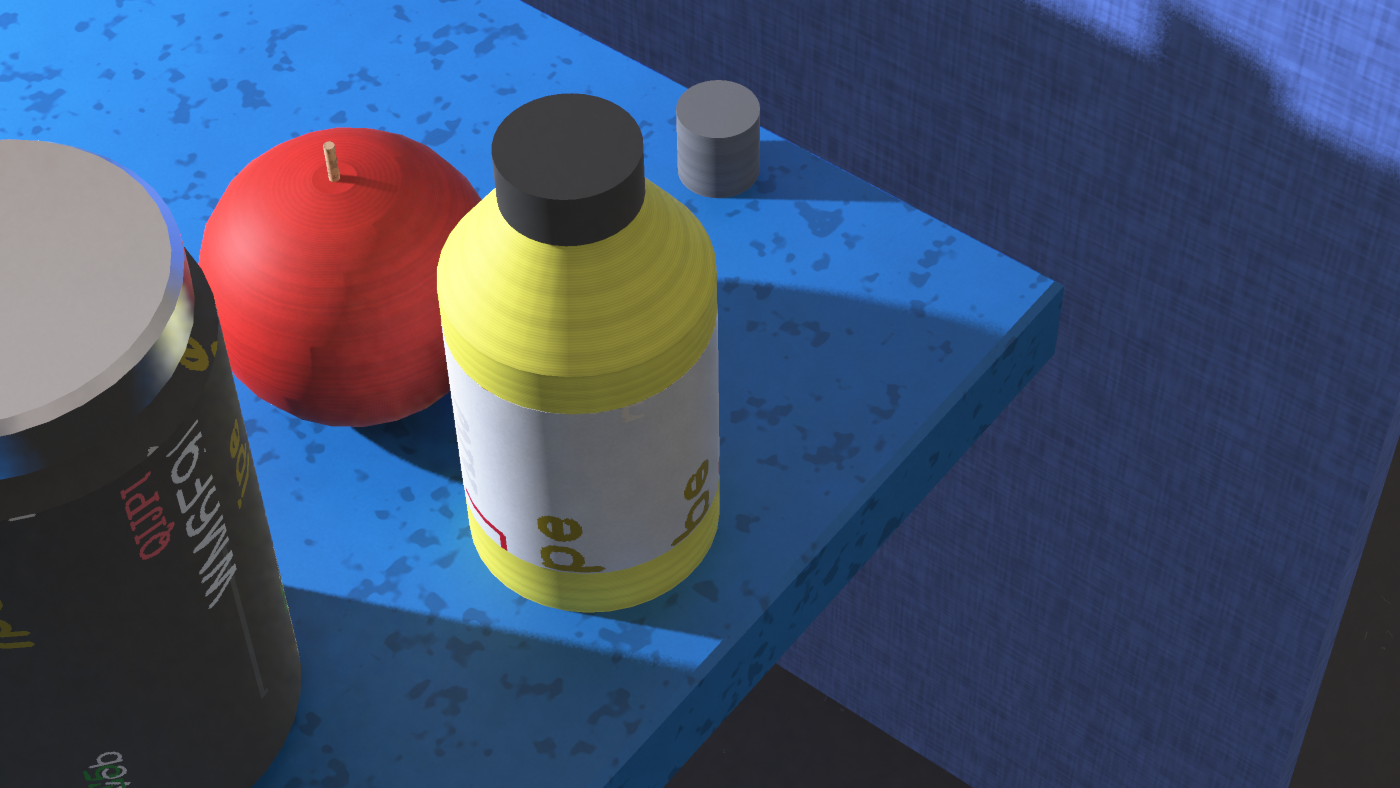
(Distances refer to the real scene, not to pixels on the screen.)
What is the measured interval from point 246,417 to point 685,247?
0.144 meters

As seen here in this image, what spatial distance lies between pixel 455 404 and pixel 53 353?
0.123 metres

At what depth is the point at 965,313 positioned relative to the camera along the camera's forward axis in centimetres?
62.4

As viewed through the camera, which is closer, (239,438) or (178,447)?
(178,447)

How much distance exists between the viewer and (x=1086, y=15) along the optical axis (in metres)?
0.986

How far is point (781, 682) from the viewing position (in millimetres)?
1481

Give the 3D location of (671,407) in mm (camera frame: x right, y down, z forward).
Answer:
(-6, 3, 524)

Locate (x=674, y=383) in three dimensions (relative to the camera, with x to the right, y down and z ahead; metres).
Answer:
(-0.005, -0.002, 0.519)

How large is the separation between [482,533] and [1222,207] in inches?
20.48

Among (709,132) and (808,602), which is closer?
(808,602)

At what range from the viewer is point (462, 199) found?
1.891ft

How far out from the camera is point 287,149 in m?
0.577

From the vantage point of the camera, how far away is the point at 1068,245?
1.080 metres

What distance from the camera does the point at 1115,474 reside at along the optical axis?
45.74 inches

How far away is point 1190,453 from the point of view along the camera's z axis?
1117mm

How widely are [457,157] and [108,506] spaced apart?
0.236 meters

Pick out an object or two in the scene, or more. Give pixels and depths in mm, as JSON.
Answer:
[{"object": "bottle", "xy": [583, 363], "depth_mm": 504}]

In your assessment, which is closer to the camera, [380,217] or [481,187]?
[380,217]
